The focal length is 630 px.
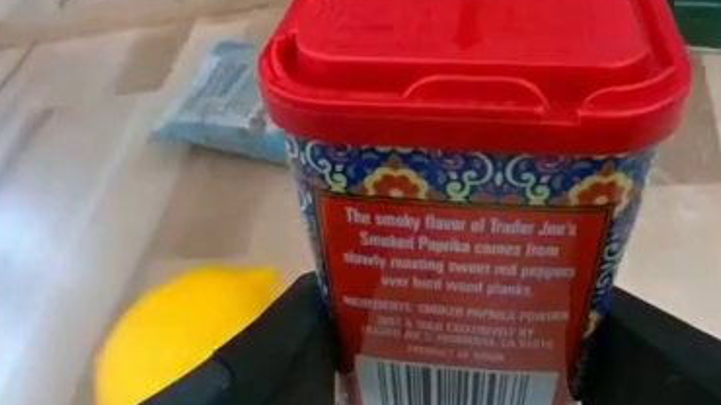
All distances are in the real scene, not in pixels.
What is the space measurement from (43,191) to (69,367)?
116 mm

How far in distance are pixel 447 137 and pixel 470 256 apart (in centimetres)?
1.8

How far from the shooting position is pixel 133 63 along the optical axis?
0.38 meters

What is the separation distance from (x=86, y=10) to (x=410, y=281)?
1.422ft

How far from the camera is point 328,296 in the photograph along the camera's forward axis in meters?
0.09

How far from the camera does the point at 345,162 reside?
71mm

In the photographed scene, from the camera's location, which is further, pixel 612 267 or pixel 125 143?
pixel 125 143

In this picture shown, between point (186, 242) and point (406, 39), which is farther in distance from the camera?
point (186, 242)

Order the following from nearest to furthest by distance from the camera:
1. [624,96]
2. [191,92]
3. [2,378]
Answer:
[624,96]
[2,378]
[191,92]

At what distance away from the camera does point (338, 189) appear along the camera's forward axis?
74 millimetres

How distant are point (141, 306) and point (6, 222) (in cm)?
16.7

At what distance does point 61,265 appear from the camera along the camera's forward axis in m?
0.29

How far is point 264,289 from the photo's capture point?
19.8 cm

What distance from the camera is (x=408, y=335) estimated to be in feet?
0.29

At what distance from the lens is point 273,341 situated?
3.22 inches

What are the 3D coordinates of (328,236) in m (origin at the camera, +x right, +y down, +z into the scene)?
(-0.004, 0.004, 0.080)

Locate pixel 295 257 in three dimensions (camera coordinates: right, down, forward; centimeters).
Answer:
(-2.6, 2.2, 25.1)

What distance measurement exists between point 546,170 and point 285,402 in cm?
4.0

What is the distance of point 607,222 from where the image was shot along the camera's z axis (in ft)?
0.23

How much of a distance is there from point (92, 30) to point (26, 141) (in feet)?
0.33

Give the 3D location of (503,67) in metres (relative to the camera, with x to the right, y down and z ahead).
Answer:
(0.014, -0.014, 0.063)

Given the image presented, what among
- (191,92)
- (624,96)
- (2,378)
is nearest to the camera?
(624,96)

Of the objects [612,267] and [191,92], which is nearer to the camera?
[612,267]
